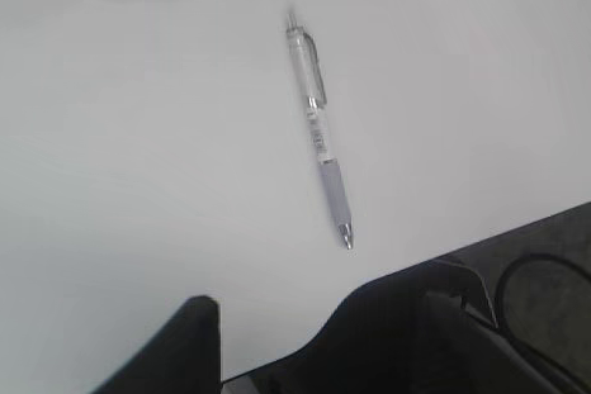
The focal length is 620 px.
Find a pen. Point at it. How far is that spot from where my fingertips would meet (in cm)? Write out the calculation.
Where the fingertips would meet: pixel (319, 340), depth: about 12.0 cm
Pen: pixel (320, 137), depth: about 37.5 cm
Ahead = object depth - fingertip depth = 37.5 - 12.0 = 25.5 cm
Right of the fingertips: about 0.5 cm
Down from the fingertips: about -5.5 cm
Distance = sqrt(ahead^2 + right^2 + down^2) = sqrt(25.5^2 + 0.5^2 + (-5.5)^2) = 26.1 cm
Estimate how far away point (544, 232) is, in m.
1.391
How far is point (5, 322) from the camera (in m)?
0.328
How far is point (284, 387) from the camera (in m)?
0.823
